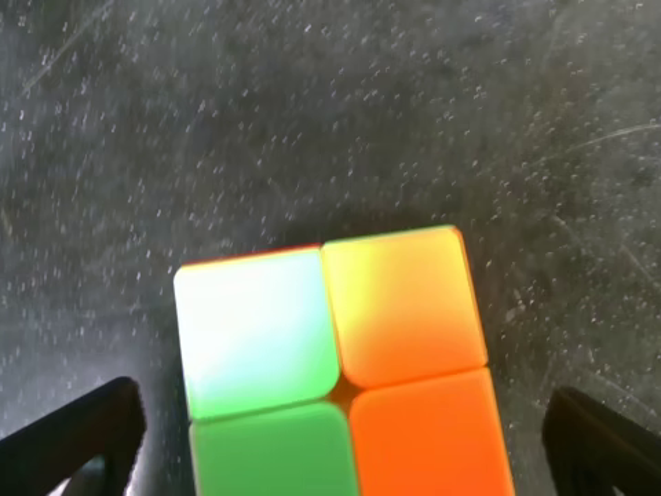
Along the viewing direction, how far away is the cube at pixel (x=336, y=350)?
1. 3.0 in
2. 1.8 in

1

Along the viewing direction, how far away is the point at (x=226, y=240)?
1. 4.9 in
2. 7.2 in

1

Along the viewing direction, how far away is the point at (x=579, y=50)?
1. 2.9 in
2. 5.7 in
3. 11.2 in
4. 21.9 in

2

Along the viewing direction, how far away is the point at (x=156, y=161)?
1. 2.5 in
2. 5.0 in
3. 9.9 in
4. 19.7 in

2

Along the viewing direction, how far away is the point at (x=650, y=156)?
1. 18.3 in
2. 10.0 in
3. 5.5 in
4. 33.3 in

3

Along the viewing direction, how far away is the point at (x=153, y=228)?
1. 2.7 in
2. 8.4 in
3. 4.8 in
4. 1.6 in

3

